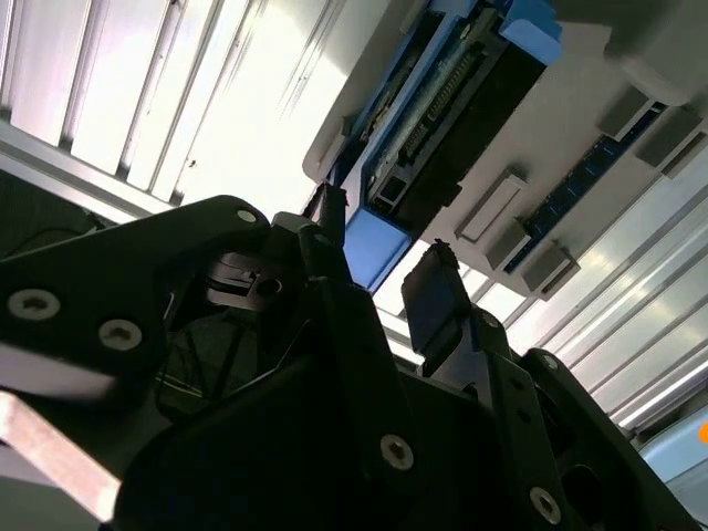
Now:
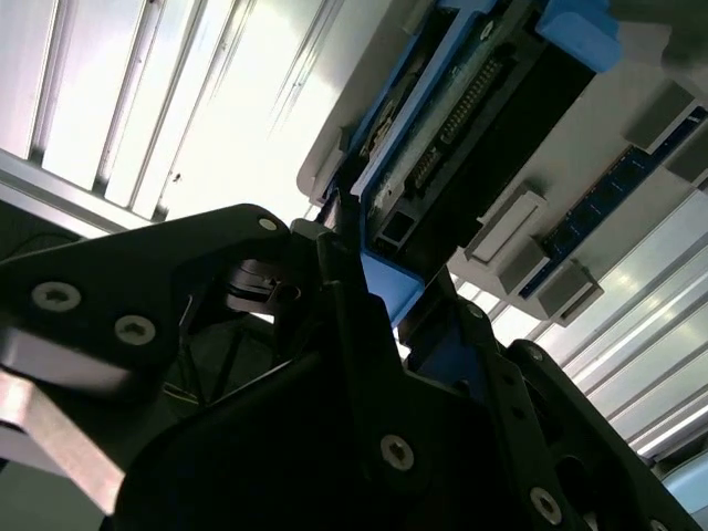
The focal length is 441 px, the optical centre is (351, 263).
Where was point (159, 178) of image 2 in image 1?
[177, 164]
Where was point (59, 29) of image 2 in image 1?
[90, 29]
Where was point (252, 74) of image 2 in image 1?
[263, 69]
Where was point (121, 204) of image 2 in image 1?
[141, 187]
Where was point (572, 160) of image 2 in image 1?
[550, 148]
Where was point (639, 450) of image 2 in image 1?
[621, 423]
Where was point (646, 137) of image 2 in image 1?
[615, 127]
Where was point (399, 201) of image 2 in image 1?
[394, 167]
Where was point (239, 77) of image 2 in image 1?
[251, 72]
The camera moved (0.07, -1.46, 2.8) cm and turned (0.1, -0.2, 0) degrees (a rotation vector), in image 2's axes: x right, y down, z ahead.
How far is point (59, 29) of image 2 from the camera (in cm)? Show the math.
In image 1: (90, 29)
Lens distortion: small
Without the rotation = (90, 29) rotated by (-0.1, 0.2, 0) degrees = (92, 30)
Shift in x = 92 - 59 = 33 px
Pixels from centre = 92 - 351 = -259 px
Depth = (focal length * move right - pixels from centre * move ahead) / shift = (441 * 0.07 - (-259) * 2.8) / 33 = (30.87 - (-725.2)) / 33 = 756.07 / 33 = 22.9 cm
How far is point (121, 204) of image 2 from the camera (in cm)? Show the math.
In image 1: (141, 187)
Lens distortion: small
Without the rotation = (141, 187) rotated by (-0.1, 0.2, 0) degrees = (143, 188)
Shift in x = 143 - 121 = 22 px
Pixels from centre = 143 - 351 = -208 px
Depth = (focal length * move right - pixels from centre * move ahead) / shift = (441 * 0.07 - (-208) * 2.8) / 22 = (30.87 - (-582.4)) / 22 = 613.27 / 22 = 27.9 cm
